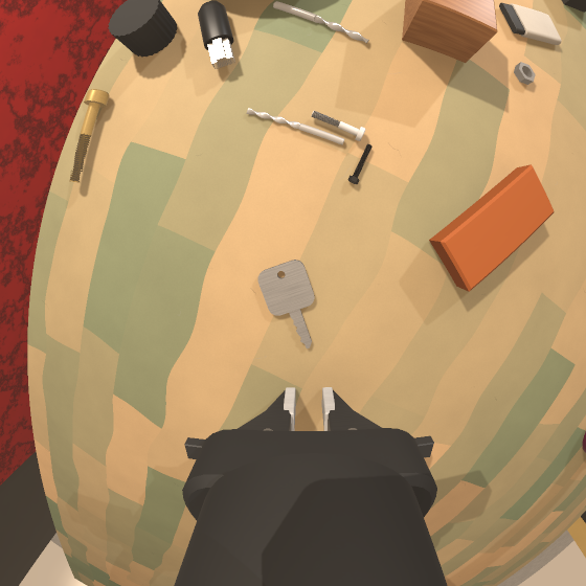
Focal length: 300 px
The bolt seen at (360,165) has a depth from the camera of 13.6 cm.
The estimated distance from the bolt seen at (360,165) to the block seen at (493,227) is 7.4 cm.
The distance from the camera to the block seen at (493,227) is 12.4 cm.
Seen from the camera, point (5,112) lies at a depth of 23.9 cm.
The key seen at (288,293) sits 15.1 cm from the camera.
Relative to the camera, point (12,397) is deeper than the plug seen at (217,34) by 35.7 cm.
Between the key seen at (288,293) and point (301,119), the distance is 9.0 cm.
